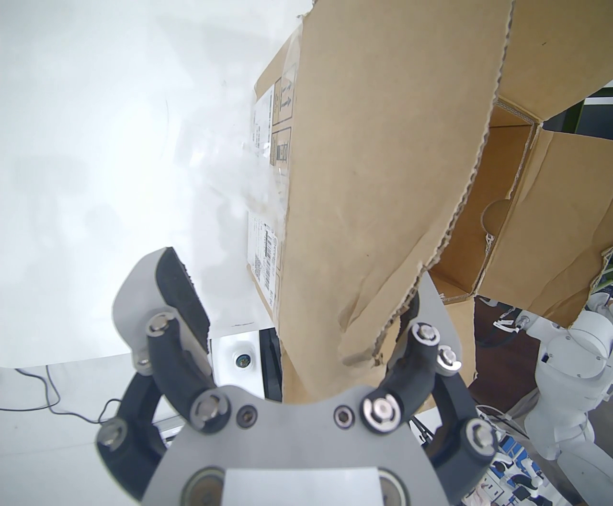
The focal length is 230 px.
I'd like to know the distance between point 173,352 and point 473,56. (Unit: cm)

About 12.5 centimeters apart.

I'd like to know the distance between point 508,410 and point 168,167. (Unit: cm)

About 100.8 centimeters apart.

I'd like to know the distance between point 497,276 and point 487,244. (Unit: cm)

About 5.1 centimeters apart.

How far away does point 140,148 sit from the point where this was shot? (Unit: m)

The depth is 0.252 meters.

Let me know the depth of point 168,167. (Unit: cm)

Estimated at 26.9 centimeters.

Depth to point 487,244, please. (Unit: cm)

Roughly 30.7 centimeters.

